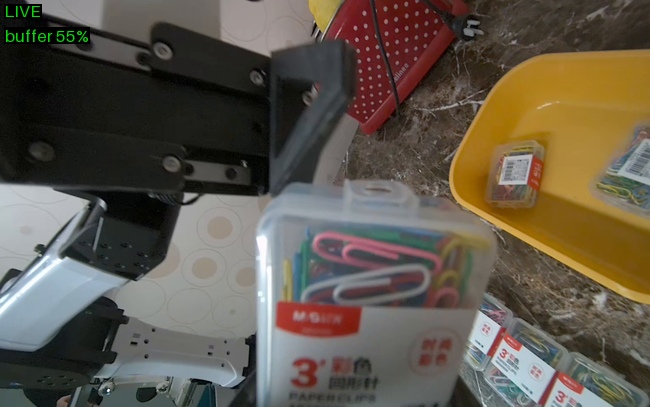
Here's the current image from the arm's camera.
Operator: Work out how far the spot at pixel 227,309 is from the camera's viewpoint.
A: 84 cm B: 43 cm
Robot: A
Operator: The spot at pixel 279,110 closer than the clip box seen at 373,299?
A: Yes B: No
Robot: B
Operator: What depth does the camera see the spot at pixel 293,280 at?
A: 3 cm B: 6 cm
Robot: B
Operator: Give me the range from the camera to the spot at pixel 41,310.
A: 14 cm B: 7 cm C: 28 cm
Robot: C
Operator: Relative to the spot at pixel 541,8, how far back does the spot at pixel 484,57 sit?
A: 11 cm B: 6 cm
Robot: B
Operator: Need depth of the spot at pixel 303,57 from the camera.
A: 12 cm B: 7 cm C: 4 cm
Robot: A
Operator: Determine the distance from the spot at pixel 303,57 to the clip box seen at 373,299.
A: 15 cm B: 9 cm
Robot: B
